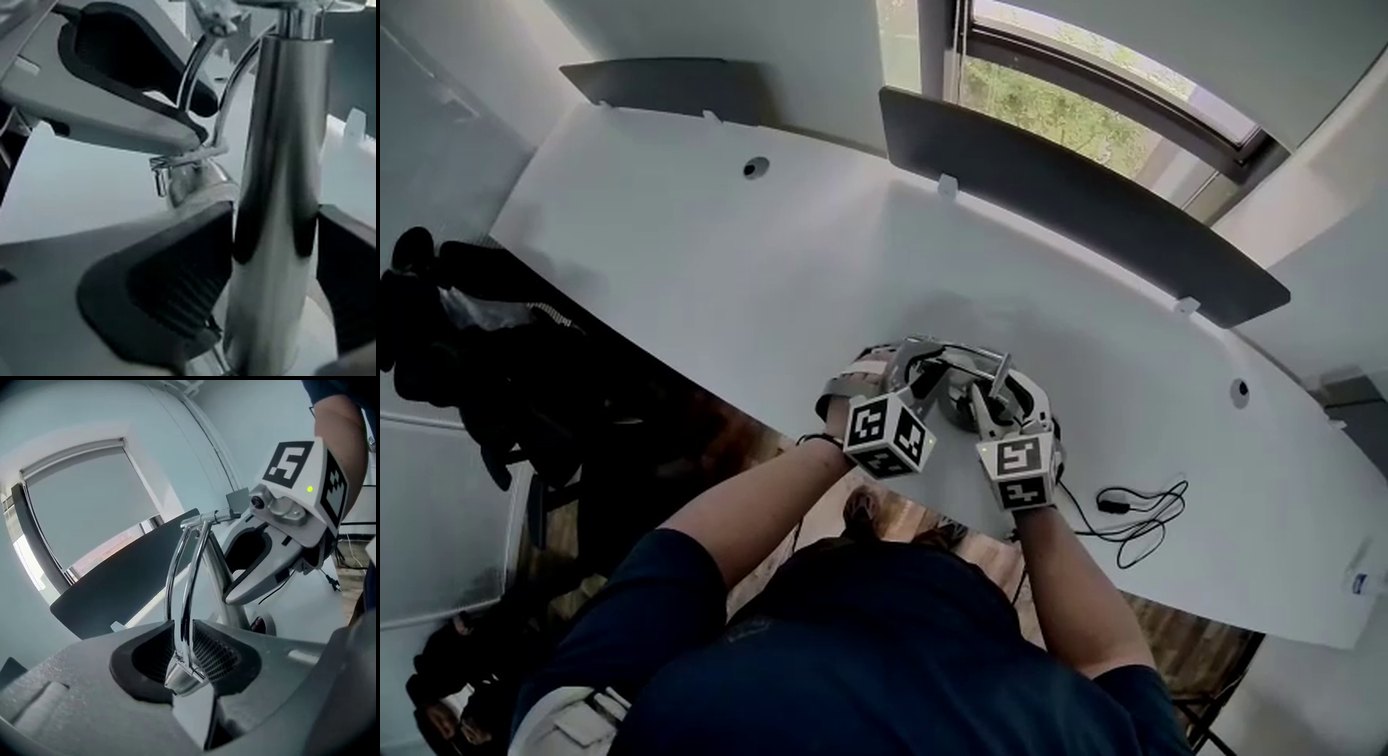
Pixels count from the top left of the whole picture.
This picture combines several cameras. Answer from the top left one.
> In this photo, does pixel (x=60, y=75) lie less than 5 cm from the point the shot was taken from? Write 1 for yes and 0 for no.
0
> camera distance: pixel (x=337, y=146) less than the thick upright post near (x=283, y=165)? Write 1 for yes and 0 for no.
0
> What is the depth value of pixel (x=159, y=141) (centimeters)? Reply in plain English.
From the viewpoint of this photo, pixel (x=159, y=141) is 13.8 cm away.
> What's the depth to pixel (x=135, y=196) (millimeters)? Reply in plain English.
The distance between the lens and pixel (x=135, y=196) is 363 mm.
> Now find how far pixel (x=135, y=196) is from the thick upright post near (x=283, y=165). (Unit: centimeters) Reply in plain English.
The Euclidean distance from the thick upright post near (x=283, y=165) to pixel (x=135, y=196) measures 30.4 cm.
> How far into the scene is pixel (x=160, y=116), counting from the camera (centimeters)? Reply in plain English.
From where the picture was taken, pixel (x=160, y=116) is about 13.6 cm away.
